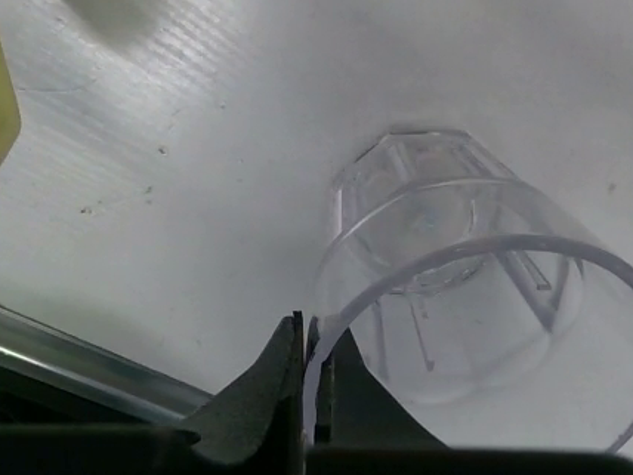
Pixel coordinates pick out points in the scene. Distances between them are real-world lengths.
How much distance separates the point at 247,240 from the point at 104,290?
0.196 feet

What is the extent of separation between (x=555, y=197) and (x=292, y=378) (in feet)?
0.49

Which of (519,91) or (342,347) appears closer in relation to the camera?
(342,347)

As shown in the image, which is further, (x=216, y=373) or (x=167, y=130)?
(x=216, y=373)

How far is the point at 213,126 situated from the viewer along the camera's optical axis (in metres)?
0.19

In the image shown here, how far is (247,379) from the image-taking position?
0.331 feet

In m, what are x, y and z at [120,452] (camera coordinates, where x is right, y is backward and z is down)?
(-0.012, -0.034, 0.013)

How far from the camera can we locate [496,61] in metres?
0.19

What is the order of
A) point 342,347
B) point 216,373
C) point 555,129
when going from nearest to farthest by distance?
point 342,347
point 555,129
point 216,373

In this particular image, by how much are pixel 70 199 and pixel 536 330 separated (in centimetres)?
16.1

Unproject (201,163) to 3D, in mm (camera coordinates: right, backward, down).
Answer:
(-39, -201, -25)

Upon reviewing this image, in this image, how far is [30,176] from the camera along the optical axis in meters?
0.20

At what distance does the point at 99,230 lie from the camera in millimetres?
211

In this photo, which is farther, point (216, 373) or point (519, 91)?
point (216, 373)

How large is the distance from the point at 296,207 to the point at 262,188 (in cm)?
1.4

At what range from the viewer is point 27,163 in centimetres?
19.8

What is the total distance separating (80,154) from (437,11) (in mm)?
125

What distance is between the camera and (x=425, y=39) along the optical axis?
7.21 inches

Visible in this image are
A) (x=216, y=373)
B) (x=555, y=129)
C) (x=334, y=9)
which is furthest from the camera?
(x=216, y=373)

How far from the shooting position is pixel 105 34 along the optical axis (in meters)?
0.18

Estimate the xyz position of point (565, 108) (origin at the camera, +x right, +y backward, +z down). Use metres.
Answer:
(0.085, -0.195, -0.044)

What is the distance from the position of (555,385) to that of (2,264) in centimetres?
19.5

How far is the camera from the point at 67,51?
18.2cm
